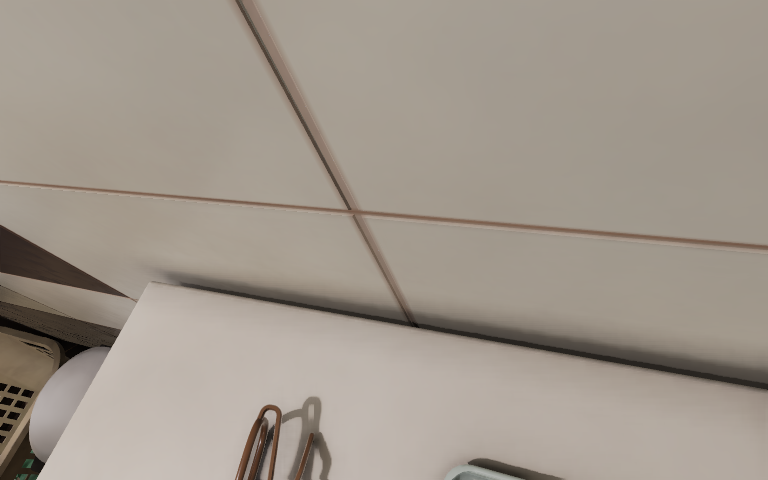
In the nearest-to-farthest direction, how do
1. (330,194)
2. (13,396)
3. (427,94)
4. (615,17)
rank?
(615,17), (427,94), (330,194), (13,396)

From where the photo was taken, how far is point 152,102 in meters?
0.181

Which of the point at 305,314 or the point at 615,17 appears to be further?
the point at 305,314

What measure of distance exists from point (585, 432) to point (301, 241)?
20.3 cm

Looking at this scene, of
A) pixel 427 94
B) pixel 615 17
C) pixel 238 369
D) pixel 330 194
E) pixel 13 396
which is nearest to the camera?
pixel 615 17

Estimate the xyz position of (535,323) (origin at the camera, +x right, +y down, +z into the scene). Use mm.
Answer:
(97, 54, 277)

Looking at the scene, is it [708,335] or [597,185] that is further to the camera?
[708,335]

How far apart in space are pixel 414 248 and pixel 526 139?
10.1 centimetres

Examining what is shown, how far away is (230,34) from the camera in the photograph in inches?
5.46

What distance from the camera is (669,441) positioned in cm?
24.1

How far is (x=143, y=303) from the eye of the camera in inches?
15.27

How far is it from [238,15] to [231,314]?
0.274m

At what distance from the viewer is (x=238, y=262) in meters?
0.327

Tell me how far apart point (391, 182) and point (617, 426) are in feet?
0.653

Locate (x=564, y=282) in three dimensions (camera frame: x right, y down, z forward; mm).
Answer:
(93, 22, 221)

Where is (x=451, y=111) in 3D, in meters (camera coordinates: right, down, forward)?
(0.022, -0.043, 0.143)

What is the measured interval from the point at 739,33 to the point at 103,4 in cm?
18.2

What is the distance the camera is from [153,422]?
324mm

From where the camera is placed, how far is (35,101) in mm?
205

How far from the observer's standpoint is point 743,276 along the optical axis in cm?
17.7

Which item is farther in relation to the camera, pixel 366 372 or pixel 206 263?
pixel 206 263

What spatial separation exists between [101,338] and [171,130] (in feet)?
3.770

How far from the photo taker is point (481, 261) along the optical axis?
225 millimetres
